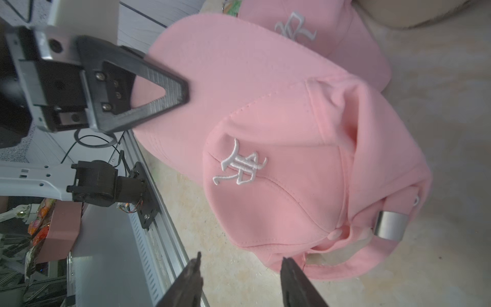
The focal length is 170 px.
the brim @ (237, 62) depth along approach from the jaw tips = 73 mm.
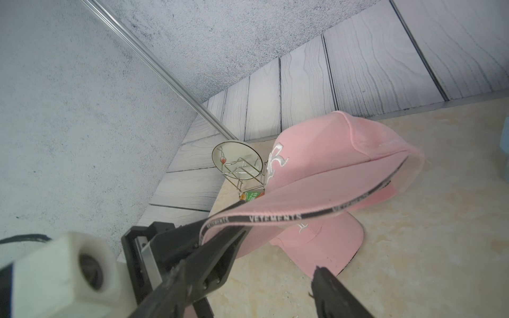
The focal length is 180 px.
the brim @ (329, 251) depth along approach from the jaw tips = 209 mm.
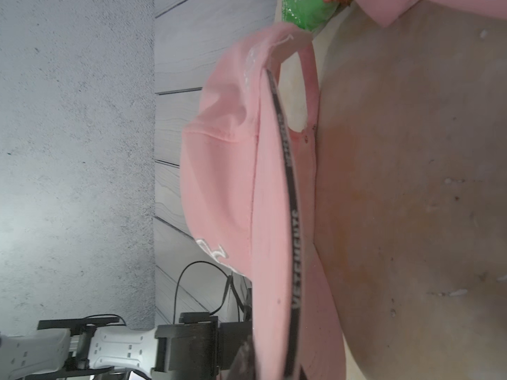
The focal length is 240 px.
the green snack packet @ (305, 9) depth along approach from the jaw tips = 201 mm.
